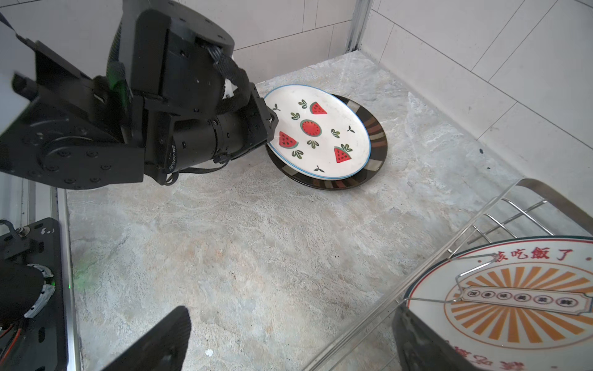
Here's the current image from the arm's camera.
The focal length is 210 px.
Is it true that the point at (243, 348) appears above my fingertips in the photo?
No.
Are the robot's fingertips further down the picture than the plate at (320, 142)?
Yes.
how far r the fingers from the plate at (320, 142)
0.329 metres, roughly.
